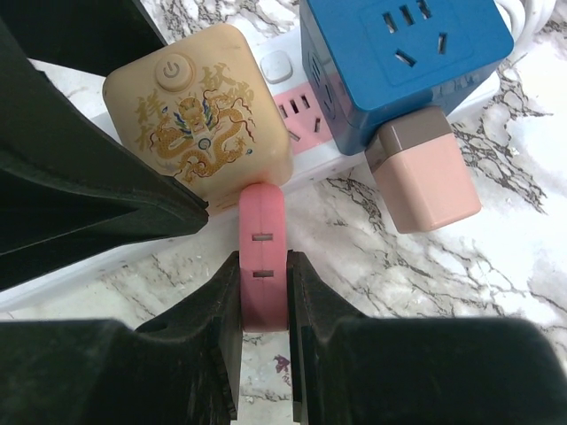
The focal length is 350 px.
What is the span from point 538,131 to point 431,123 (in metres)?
0.117

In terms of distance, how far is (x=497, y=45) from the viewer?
0.117 meters

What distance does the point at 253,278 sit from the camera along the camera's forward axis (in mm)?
121

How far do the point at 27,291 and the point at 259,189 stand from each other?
0.159 metres

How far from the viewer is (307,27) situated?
0.135m

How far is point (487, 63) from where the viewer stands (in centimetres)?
11.7

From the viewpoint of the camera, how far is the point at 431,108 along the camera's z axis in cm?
13.1

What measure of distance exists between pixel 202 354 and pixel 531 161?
0.701 ft

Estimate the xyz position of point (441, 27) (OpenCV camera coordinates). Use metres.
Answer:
(0.054, -0.065, 0.118)

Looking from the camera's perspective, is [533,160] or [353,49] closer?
[353,49]

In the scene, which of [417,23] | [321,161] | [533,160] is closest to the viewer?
[417,23]

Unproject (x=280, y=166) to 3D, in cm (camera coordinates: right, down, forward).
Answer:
(-0.2, -1.8, 12.5)

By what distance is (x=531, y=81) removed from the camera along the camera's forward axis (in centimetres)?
20.4

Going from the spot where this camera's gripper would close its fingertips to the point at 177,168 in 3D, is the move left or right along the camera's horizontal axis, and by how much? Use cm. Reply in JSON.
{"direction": "left", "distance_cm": 3.2}

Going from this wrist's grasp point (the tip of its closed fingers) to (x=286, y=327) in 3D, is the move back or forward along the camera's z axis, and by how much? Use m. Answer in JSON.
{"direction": "back", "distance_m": 0.025}

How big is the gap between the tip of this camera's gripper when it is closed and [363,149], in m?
0.067

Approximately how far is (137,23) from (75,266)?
0.440ft

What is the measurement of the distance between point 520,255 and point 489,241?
0.018m

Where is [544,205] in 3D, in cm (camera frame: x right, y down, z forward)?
(14.7, -0.5, 19.5)

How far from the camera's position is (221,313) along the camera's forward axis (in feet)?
0.282

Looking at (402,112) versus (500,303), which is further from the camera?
(500,303)

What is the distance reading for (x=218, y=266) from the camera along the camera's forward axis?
0.668 feet

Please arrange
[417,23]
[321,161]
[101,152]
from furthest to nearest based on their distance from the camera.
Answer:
[321,161]
[417,23]
[101,152]

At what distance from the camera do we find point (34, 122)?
0.166 ft

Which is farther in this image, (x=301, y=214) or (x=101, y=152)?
(x=301, y=214)

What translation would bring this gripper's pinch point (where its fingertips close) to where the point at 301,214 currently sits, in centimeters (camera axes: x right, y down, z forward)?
(1.5, -2.0, 5.5)

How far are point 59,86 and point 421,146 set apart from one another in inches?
8.98
